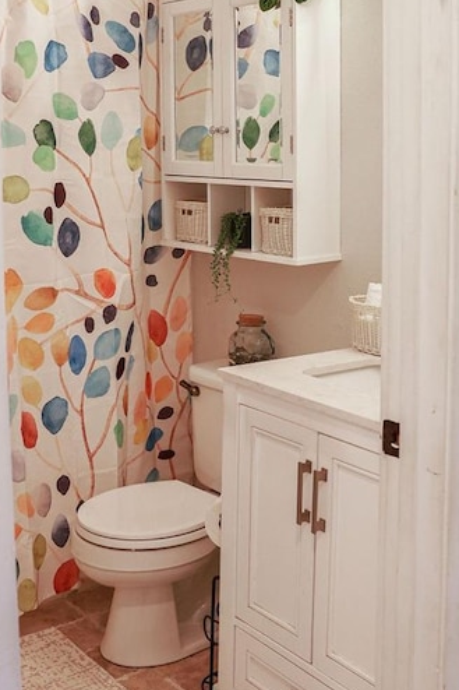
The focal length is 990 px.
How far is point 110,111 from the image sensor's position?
2.84 metres

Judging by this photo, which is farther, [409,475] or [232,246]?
[232,246]

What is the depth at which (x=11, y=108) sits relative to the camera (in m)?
2.66

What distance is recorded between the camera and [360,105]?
2.52 meters

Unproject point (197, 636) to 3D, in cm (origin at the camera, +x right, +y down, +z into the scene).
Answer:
(-9, 79, 281)

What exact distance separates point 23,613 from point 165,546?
653 millimetres

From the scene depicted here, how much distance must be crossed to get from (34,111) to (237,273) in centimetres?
78

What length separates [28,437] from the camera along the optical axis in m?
2.85

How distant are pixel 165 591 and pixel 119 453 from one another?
1.69 feet

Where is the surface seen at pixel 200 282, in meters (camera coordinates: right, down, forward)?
(-0.09, -0.20, 3.17)

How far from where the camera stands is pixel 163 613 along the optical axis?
8.85ft

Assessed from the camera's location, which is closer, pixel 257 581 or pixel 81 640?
pixel 257 581

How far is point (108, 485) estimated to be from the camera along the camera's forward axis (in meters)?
3.06

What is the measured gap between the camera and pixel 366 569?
198 centimetres

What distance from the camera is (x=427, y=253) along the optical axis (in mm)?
1519

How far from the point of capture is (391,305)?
158 cm

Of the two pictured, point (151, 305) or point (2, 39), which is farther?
point (151, 305)

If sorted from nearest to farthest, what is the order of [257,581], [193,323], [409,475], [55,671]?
[409,475] → [257,581] → [55,671] → [193,323]

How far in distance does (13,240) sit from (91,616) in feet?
3.65

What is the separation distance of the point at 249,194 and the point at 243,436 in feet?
2.88

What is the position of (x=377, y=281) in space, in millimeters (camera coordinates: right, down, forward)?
(372, -162, 2526)

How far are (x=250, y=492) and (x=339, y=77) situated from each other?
1.09 meters

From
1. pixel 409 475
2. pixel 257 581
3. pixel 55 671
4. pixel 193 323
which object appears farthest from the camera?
pixel 193 323
